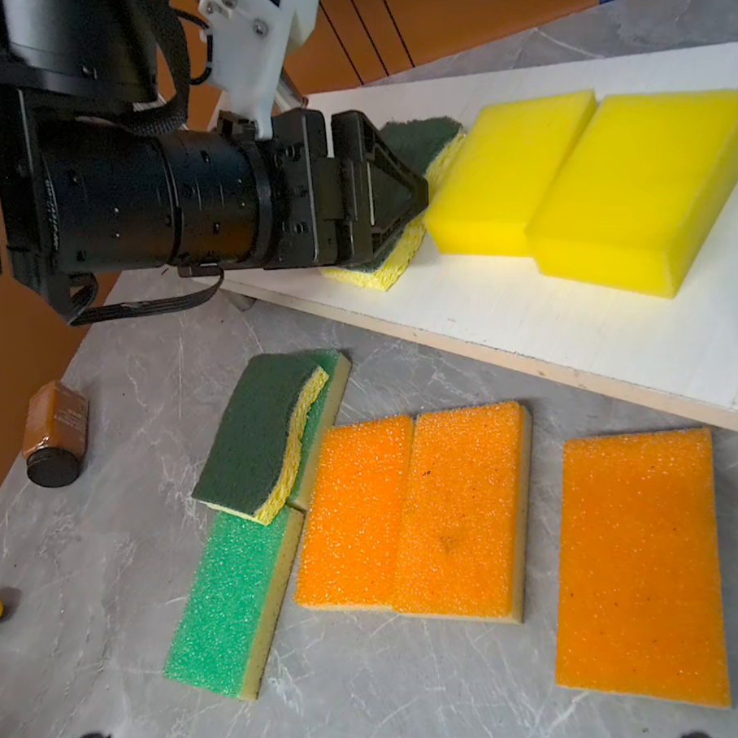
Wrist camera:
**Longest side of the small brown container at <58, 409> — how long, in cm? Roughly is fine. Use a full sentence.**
The object referred to as the small brown container at <58, 409> is roughly 11 cm long.

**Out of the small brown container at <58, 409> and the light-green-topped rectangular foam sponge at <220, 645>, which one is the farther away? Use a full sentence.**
Out of the small brown container at <58, 409> and the light-green-topped rectangular foam sponge at <220, 645>, the one further from the camera is the small brown container.

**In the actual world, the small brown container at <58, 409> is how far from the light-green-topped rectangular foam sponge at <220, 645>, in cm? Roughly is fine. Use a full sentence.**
The estimated distance from the light-green-topped rectangular foam sponge at <220, 645> to the small brown container at <58, 409> is 36 cm.

